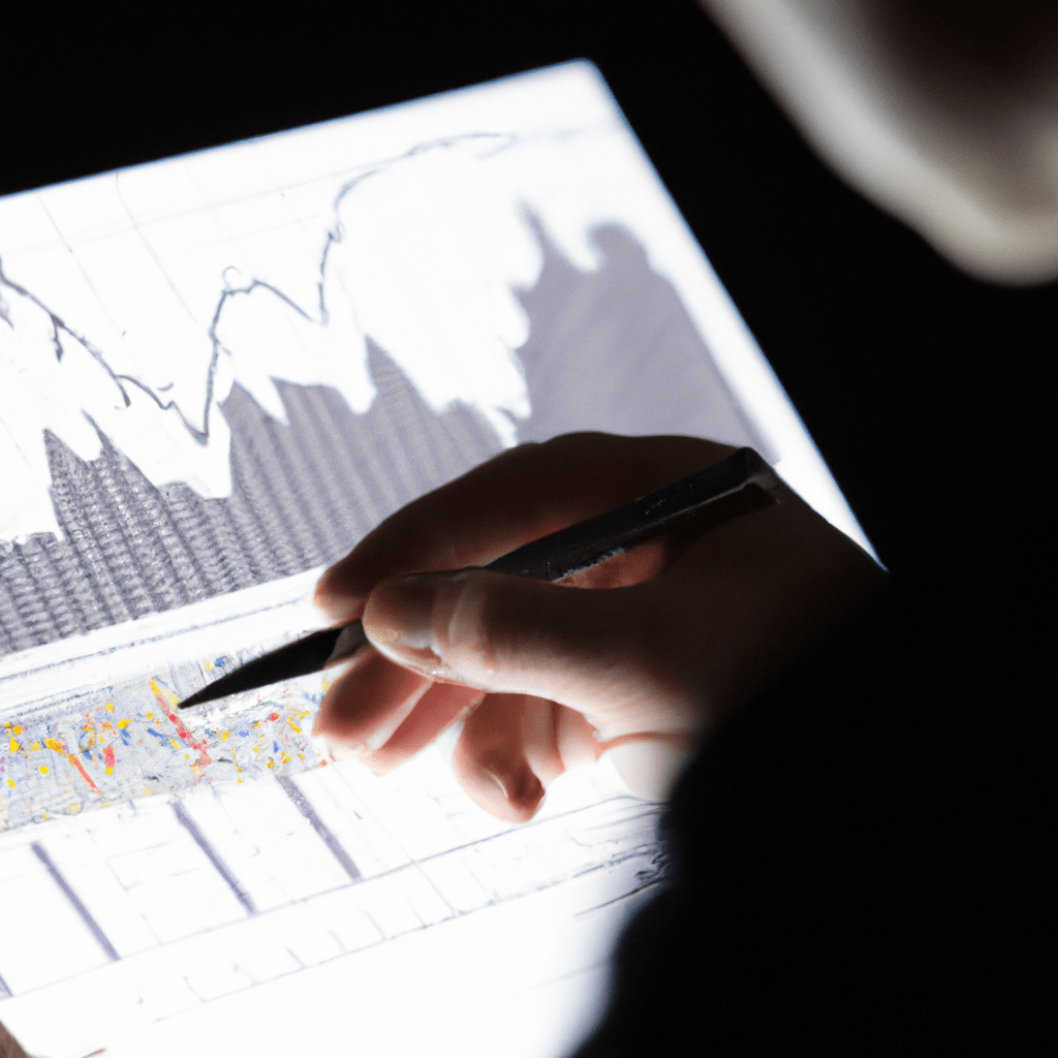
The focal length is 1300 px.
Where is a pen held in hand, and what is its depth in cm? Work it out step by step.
Position in the image: (531, 562)
Edge pixels: (180, 706), (768, 469)
Apparent span = sqrt((768 - 180)^2 + (706 - 469)^2) = 634 px
Physical span ≈ 13.0 cm
Distance from the camera = focal length * physical span / apparent span = 1300 * 13.0 / 634 = 26.7 cm
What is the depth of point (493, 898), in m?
0.306
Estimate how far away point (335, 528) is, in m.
0.323
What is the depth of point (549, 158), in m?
0.359
